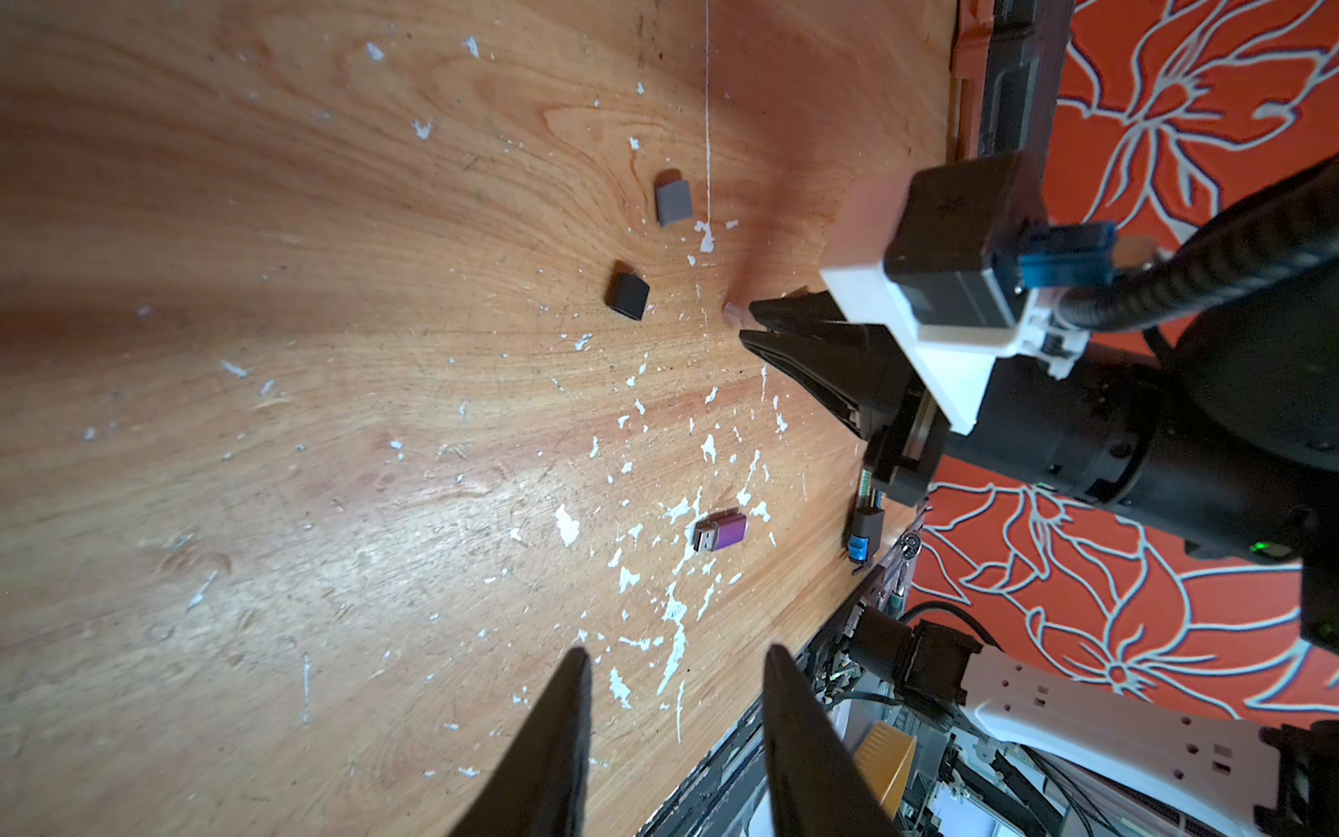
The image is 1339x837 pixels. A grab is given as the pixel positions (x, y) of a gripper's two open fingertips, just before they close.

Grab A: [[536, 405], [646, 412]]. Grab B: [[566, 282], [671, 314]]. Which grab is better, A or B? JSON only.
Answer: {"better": "B", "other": "misses"}

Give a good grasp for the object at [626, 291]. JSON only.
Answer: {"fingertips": [[592, 276], [654, 312]]}

